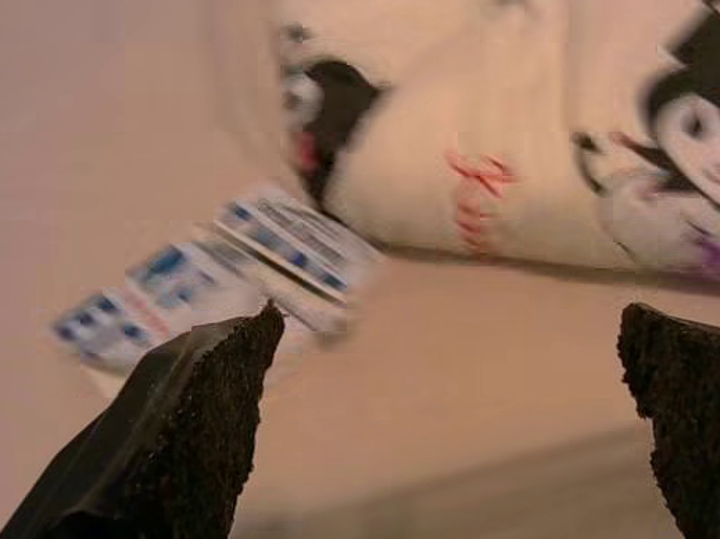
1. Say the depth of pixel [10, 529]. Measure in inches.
2.4 inches from the camera.
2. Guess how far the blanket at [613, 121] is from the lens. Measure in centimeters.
It's about 39.1 centimeters away.
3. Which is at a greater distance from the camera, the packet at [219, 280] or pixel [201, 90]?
Pixel [201, 90], I'd say.
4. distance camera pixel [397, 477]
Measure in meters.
Around 0.373 meters.
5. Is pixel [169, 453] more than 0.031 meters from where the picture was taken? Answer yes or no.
yes
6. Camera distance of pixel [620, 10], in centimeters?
44.1 centimeters from the camera.
